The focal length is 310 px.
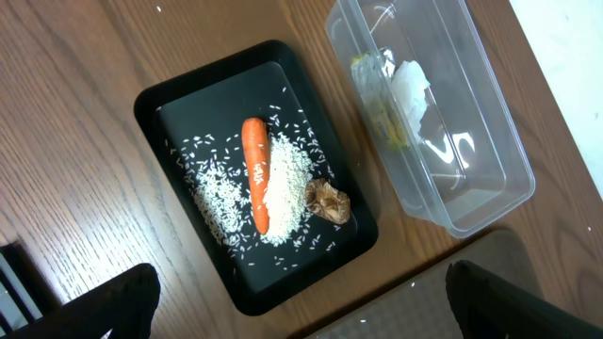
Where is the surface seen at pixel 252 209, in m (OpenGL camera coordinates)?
(-0.063, -0.048, -0.372)

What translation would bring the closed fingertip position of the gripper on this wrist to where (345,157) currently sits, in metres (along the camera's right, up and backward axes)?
(0.052, 0.048, -0.282)

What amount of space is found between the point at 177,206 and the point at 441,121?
1.227 feet

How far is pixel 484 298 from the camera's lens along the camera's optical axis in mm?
77

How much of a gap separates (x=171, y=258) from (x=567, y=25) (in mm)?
619

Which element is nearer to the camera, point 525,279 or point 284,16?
point 284,16

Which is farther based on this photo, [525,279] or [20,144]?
[525,279]

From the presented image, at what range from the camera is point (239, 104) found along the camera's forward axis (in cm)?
37.5

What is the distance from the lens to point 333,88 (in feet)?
1.336

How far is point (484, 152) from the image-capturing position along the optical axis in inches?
15.68

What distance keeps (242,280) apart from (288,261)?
6.0cm

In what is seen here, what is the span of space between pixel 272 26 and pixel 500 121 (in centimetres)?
30.3

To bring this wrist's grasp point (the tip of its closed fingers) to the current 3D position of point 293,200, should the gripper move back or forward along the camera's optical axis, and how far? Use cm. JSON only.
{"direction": "forward", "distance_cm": 28.3}

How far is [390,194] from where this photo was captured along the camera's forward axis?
1.382 ft

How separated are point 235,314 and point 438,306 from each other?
27.9cm

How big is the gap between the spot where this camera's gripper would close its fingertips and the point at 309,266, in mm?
305

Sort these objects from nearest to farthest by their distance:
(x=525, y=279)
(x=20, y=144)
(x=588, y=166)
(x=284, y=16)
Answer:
(x=20, y=144) < (x=284, y=16) < (x=525, y=279) < (x=588, y=166)

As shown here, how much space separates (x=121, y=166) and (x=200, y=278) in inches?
6.18

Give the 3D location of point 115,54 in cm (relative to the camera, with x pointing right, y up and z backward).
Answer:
(-21.5, 13.2, -34.6)

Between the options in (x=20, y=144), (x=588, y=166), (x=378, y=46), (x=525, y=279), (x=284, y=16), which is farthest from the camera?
(x=588, y=166)

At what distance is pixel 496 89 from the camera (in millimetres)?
351

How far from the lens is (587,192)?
50.9cm

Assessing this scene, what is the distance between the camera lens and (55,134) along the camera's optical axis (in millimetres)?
329

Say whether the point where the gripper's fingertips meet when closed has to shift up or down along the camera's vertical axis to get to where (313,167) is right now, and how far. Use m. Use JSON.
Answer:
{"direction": "up", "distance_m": 0.037}

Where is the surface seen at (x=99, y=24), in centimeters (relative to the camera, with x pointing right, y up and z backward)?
(-23.2, 16.4, -34.3)

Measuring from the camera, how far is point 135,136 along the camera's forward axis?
0.347 metres

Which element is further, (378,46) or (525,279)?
(525,279)
